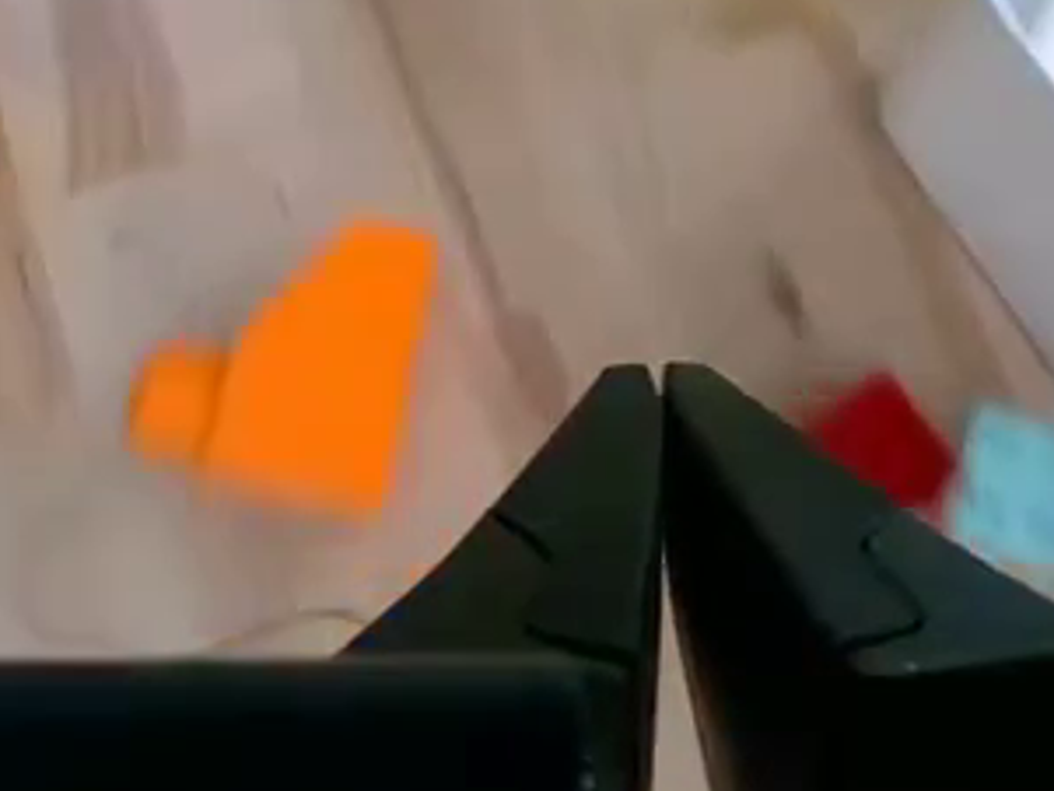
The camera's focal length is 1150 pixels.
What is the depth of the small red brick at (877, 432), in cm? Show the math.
Real span ≈ 3.2 cm
Endpoints: (841, 396), (940, 495)
Apparent span = √((940 - 841)² + (495 - 396)²) = 140 px
Depth = focal length · real span / apparent span = 1150 · 3.2 / 140 = 26.3 cm
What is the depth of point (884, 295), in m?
0.298
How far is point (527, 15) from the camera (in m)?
0.307
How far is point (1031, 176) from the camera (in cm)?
25.5
